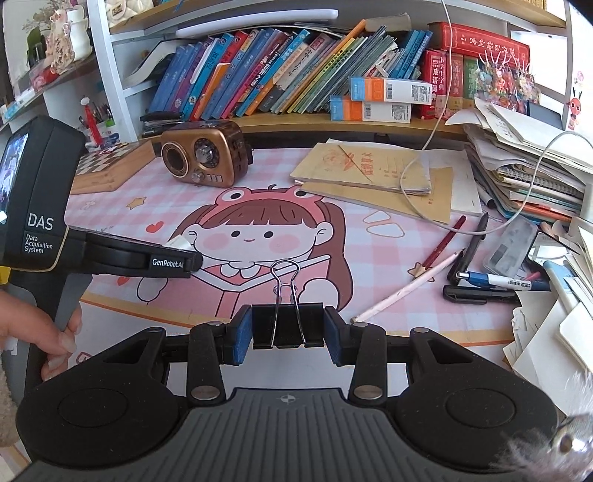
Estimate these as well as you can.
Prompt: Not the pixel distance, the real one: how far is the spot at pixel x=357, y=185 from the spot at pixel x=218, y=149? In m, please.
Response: 0.181

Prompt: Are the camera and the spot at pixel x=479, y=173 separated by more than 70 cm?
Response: No.

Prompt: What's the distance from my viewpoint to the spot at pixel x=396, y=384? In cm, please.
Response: 15.0

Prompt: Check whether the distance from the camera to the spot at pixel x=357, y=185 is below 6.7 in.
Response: No.

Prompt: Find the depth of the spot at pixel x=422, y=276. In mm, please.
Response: 212

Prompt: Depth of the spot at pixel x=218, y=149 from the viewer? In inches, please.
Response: 13.1

